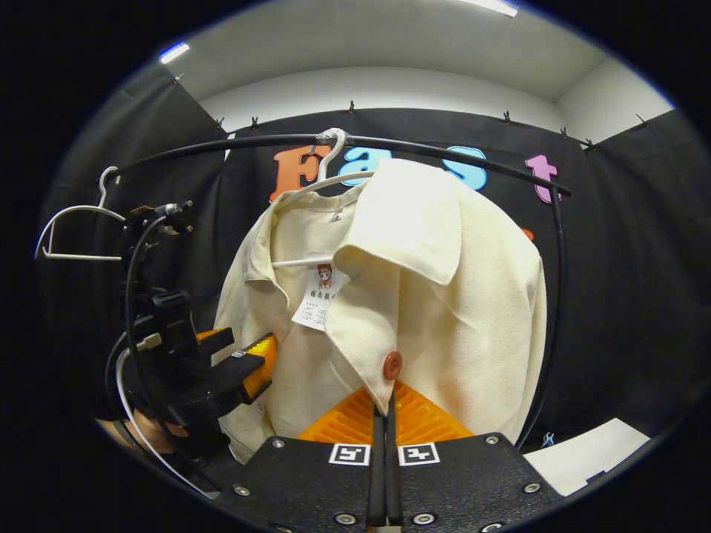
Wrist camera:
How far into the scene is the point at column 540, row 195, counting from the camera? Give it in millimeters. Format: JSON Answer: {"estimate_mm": 807}
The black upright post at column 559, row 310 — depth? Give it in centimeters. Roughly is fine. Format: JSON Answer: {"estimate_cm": 32}
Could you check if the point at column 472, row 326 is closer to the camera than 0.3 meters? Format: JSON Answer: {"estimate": true}
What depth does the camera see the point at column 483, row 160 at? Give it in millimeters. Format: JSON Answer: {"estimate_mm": 318}
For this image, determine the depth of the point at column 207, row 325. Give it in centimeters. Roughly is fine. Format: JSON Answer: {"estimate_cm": 91}
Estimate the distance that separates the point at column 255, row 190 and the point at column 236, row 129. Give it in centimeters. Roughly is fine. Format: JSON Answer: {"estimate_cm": 62}
